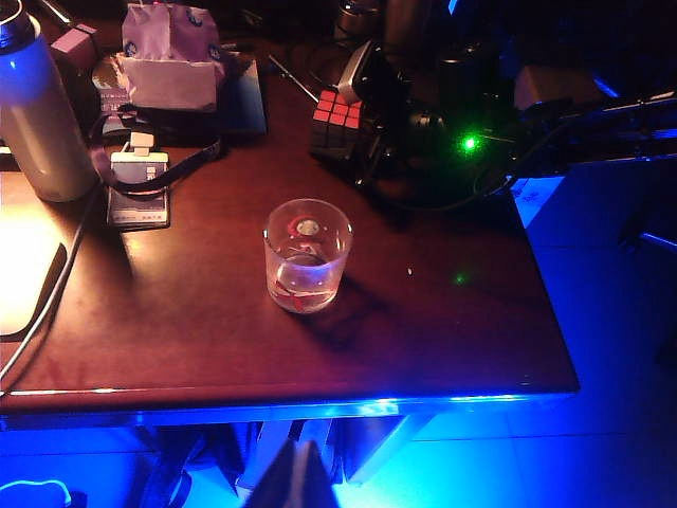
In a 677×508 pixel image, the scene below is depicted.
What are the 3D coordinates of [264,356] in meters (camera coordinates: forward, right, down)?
(0.459, -0.079, 0.096)

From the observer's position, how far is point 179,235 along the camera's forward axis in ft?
1.707

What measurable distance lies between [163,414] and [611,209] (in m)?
1.763

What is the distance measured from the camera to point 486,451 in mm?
1213

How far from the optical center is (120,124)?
583 mm

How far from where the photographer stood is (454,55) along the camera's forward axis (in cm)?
45.9

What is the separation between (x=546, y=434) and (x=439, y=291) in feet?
3.085

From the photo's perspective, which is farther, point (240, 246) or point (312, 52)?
point (312, 52)

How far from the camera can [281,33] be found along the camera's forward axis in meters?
0.747

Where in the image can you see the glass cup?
[308,255]

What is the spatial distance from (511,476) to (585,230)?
90.5cm

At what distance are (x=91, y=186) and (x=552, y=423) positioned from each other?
4.017 feet

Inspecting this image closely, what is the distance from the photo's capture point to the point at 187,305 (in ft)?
1.561

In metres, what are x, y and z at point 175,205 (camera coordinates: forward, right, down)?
(0.540, -0.194, -0.056)

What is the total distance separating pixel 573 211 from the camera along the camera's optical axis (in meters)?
1.720

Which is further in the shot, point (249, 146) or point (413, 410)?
point (249, 146)

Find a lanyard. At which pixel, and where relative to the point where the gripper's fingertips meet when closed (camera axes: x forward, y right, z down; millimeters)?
(141, 187), offset (440, -220, -113)

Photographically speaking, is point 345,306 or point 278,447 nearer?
point 345,306

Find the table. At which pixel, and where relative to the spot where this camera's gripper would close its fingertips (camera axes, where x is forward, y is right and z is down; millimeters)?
(444, 319), offset (414, 112, 30)

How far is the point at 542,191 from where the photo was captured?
0.847 m
